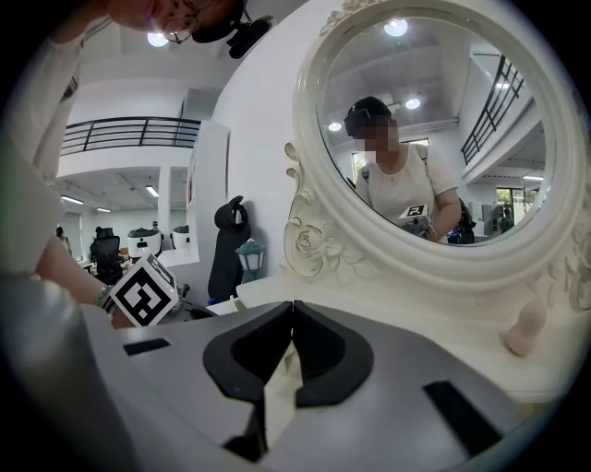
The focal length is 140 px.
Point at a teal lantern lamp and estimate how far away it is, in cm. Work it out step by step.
Pixel: (251, 253)
Endpoints: (237, 249), (262, 264)
Size in the image = √((262 − 237)² + (264 − 249)²) = 29 px
Physical size ≈ 7.6 cm
Depth = focal length × physical size ÷ size in the image = 140 × 7.6 ÷ 29 = 36.7 cm
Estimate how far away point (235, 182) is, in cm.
87.4
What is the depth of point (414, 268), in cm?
14.6
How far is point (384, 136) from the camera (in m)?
0.185
